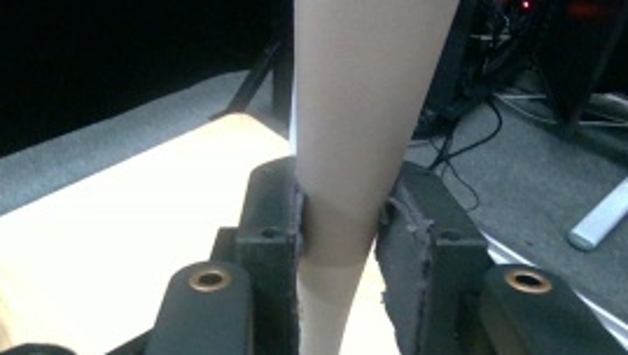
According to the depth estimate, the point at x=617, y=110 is 1.82 m from the camera.
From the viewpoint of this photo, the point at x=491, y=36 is 1.66 m away.
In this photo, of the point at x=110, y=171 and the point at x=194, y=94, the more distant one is the point at x=194, y=94.
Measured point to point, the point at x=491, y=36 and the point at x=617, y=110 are 0.56 m apart.
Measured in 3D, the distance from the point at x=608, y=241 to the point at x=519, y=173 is 0.31 m.
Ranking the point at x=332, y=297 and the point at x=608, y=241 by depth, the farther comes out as the point at x=608, y=241.
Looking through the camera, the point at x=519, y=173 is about 1.57 m away.
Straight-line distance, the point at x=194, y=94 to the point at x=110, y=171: 1.19 m.
